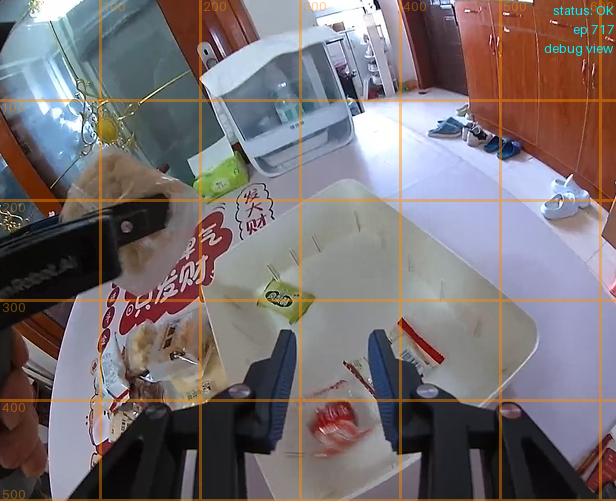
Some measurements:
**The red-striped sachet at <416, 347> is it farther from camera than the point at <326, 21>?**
No

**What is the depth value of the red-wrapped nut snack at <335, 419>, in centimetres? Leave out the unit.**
24.9

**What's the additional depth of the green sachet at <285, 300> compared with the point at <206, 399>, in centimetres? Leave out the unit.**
7.7

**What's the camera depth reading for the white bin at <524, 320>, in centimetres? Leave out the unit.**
17.0

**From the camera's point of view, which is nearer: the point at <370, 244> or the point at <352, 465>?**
point at <352, 465>

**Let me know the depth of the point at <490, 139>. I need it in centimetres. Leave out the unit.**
158.6

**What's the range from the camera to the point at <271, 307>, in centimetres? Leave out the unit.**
36.6

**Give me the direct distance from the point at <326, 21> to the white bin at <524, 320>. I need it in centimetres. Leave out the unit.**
341.5

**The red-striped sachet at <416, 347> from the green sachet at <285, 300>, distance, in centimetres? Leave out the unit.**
17.7

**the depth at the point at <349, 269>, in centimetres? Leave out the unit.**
37.9

